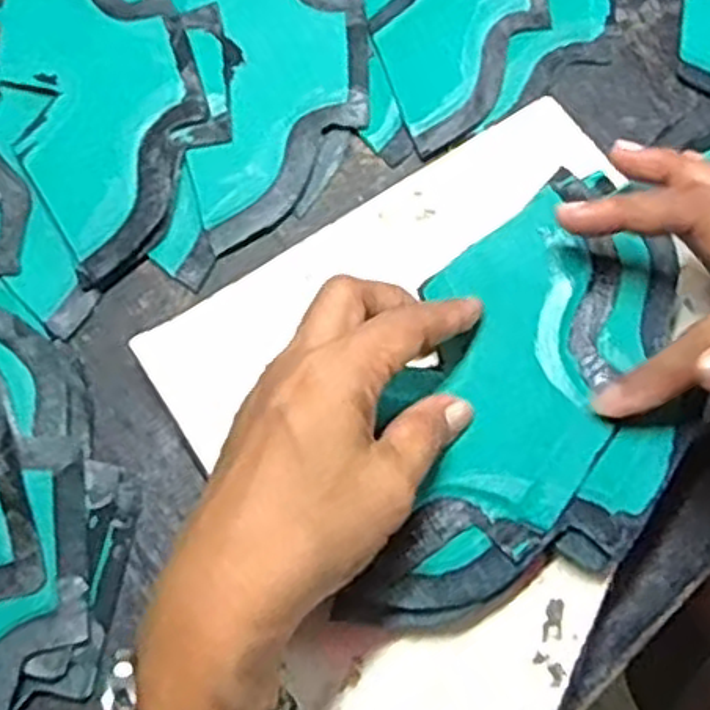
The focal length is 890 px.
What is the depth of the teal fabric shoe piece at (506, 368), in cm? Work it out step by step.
Edge pixels: (602, 175), (435, 628)
Real span ≈ 18.8 cm
Span in pixels = √((602 - 435)² + (628 - 175)²) = 483 px
Distance from the camera = focal length · real span / span in pixels = 890 · 18.8 / 483 = 34.6 cm
